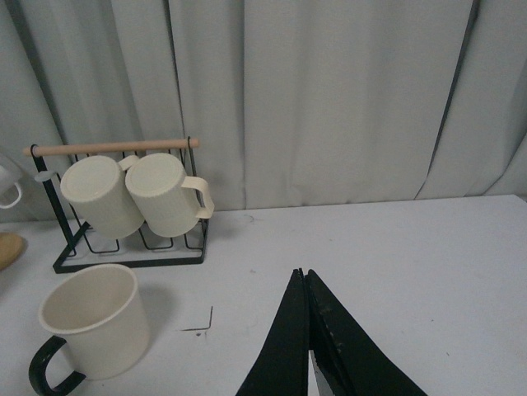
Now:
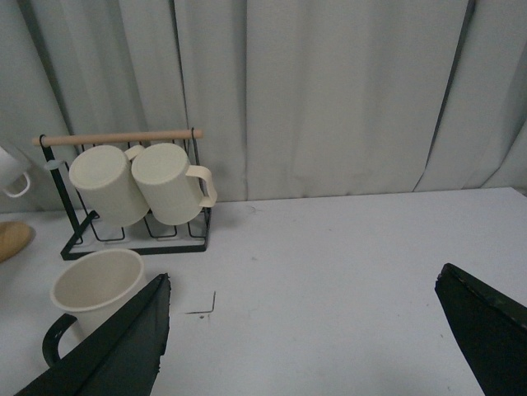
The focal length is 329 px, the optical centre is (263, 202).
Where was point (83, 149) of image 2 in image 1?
[76, 159]
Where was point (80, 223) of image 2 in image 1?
[73, 234]
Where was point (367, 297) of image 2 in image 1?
[370, 312]
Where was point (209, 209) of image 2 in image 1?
[206, 220]
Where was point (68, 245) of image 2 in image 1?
[61, 257]
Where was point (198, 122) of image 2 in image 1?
[195, 130]
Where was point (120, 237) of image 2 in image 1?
[115, 248]
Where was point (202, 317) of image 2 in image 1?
[198, 334]
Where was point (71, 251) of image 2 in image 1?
[63, 263]
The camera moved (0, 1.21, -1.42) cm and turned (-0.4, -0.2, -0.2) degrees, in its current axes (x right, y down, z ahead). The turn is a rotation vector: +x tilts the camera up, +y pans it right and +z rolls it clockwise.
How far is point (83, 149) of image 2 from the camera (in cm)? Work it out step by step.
Same point in image 1: (76, 159)
Lens distortion: small
With the camera's turn undone = (76, 159) rotated by (0.4, 0.2, 0.2) degrees = (77, 156)
Parallax in y = 156 − 149 = 7 px, too small to triangulate
Depth ≈ 50.1 cm
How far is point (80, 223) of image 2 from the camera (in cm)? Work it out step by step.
Same point in image 1: (73, 234)
Lens distortion: small
With the camera's turn undone = (73, 234) rotated by (0.4, 0.2, 0.2) degrees = (75, 231)
Parallax in y = 231 − 223 = 8 px, too small to triangulate
Depth ≈ 57.4 cm
